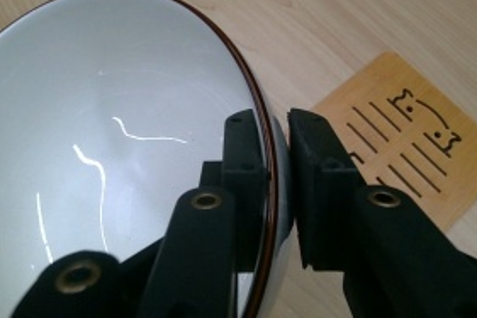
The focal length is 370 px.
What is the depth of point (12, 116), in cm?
16.5
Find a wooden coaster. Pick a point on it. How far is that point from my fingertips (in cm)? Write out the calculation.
Where the fingertips would meet: at (273, 135), depth: about 11.2 cm
Wooden coaster: at (423, 152), depth: about 30.5 cm
Forward = object depth - fingertip depth = 30.5 - 11.2 = 19.3 cm
Right of the fingertips: about 14.0 cm
Down from the fingertips: about 2.5 cm
Distance = sqrt(forward^2 + right^2 + down^2) = sqrt(19.3^2 + 14.0^2 + 2.5^2) = 24.0 cm
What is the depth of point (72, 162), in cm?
17.5
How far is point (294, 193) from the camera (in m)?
0.091
